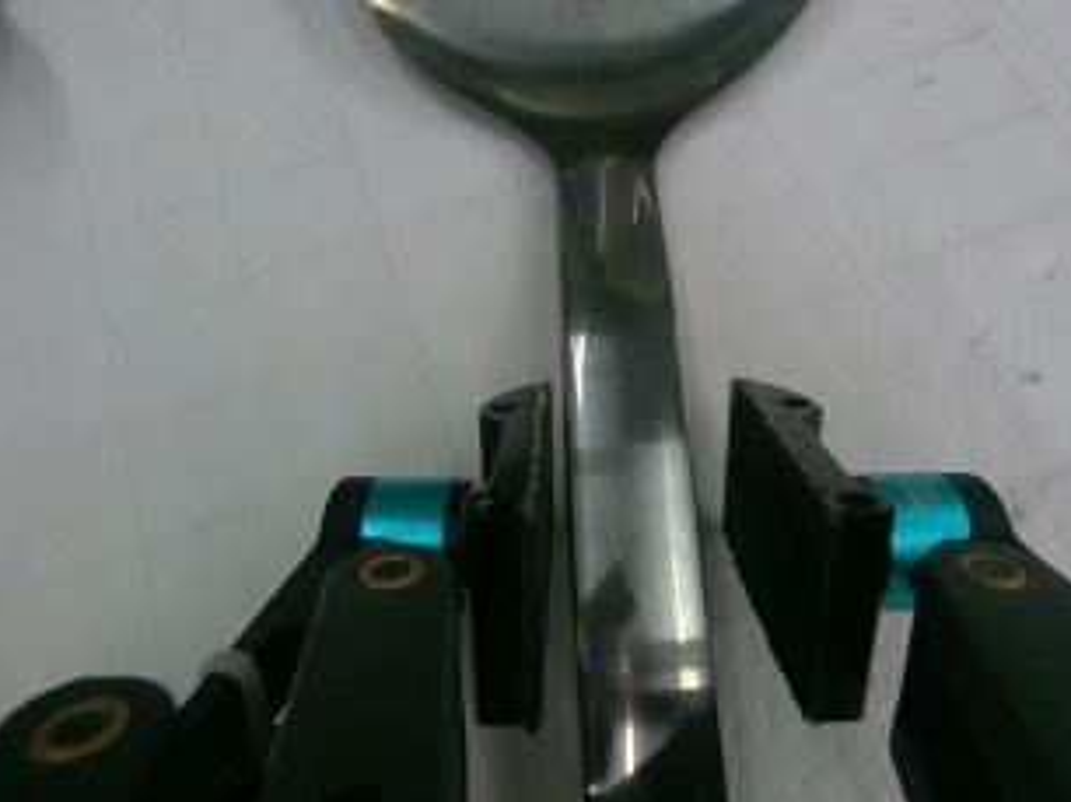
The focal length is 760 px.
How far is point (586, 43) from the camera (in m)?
0.14
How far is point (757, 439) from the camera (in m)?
0.09
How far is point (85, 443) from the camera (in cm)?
11.8
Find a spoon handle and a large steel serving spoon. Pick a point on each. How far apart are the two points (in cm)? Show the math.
Spoon handle: pixel (652, 754), depth: about 7.8 cm
Large steel serving spoon: pixel (593, 71), depth: about 13.7 cm
Difference in the image plane: about 9.8 cm
Depth difference = 13.7 - 7.8 = 5.9 cm
Straight-line distance = sqrt(difference in the image plane^2 + depth difference^2) = sqrt(9.8^2 + 5.9^2) = 11.4 cm
